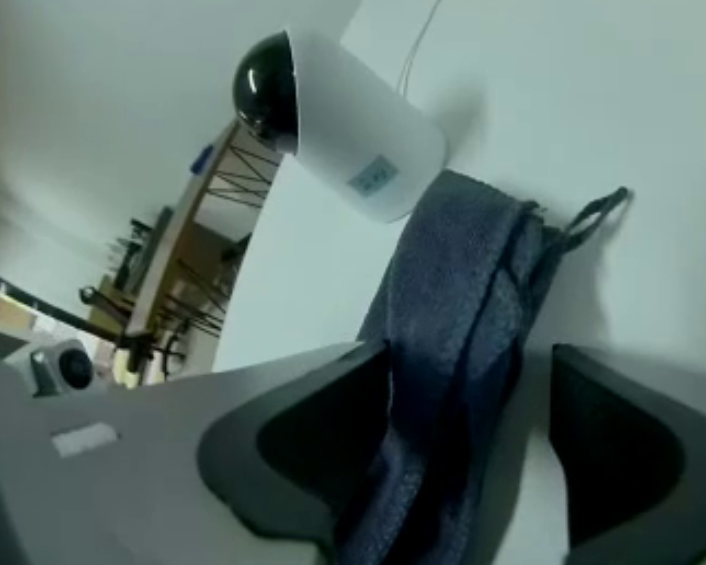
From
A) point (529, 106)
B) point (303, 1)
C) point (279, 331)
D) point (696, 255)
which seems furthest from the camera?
point (303, 1)

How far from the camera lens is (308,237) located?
26.5cm

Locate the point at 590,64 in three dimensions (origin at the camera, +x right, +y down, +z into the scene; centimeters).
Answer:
(10.3, -9.6, 9.9)

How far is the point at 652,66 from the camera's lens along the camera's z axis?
74 mm

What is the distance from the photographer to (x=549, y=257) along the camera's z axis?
3.67 inches

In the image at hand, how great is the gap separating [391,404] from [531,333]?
0.165 feet

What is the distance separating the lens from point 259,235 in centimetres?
36.5

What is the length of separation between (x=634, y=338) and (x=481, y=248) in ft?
0.172

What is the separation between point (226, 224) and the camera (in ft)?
7.999

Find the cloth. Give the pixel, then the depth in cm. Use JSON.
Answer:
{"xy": [450, 340], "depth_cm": 8.9}

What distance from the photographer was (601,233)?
87mm

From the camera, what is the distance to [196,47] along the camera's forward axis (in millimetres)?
1112

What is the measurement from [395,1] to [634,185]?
46.3 centimetres

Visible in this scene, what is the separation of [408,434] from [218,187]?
6.764ft

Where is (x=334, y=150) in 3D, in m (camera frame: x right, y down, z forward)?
(-0.011, -0.061, 0.153)

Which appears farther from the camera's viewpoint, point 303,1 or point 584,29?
point 303,1

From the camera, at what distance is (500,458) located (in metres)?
0.100

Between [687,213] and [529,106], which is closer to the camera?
[687,213]
